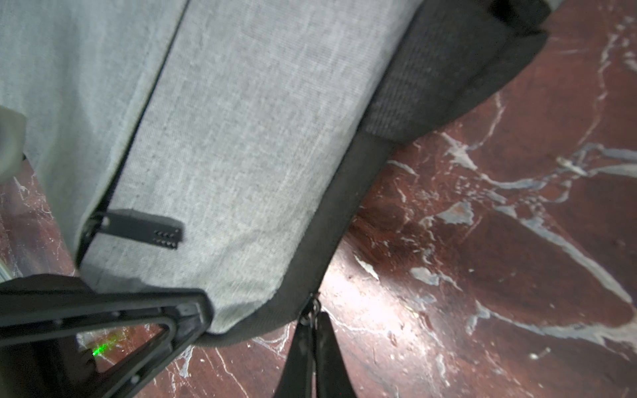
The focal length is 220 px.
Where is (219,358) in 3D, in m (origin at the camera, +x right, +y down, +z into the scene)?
(-0.072, 0.116, 0.171)

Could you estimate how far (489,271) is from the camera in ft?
0.327

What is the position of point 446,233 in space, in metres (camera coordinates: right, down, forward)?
(0.062, 0.016, 0.104)

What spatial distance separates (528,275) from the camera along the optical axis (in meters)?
0.095

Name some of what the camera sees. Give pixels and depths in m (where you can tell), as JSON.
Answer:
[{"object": "dark zipper band", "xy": [344, 192]}, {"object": "glossy red marble tabletop", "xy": [482, 241], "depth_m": 0.099}, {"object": "grey laptop bag", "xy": [242, 138], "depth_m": 0.082}]

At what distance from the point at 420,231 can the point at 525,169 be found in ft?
0.152

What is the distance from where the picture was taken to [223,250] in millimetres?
92

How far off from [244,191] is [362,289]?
0.081 metres

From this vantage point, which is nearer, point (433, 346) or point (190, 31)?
point (190, 31)

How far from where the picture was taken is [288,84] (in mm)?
77

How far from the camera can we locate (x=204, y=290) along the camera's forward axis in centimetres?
9.7

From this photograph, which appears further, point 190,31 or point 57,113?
point 57,113

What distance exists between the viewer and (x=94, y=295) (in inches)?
3.37

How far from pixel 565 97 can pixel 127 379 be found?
20.2 centimetres

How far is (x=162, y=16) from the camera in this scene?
8.1cm

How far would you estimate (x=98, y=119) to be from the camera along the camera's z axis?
0.090 meters

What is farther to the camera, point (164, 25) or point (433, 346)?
point (433, 346)

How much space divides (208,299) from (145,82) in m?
0.084
